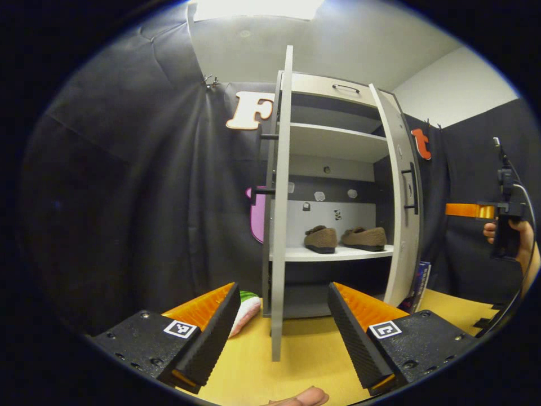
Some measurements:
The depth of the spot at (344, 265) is 67.6 cm.
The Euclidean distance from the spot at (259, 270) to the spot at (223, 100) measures 103.7 cm.
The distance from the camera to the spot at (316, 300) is 50.8 cm.
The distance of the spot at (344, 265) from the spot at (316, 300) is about 24.3 cm.
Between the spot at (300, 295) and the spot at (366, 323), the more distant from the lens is the spot at (300, 295).
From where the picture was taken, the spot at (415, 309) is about 36.3 cm away.
